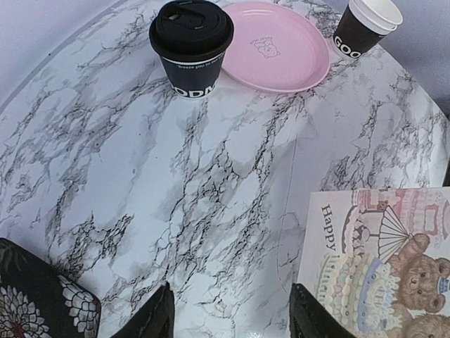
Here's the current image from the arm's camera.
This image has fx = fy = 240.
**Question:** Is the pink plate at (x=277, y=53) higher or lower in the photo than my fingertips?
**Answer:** higher

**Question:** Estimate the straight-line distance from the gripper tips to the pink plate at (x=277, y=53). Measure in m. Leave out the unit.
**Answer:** 0.36

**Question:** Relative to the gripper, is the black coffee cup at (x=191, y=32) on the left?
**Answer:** yes

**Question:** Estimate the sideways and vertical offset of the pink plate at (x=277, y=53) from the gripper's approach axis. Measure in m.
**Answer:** 0.07 right, 0.12 up

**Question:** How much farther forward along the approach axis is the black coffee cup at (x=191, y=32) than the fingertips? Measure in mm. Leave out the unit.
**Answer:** 176

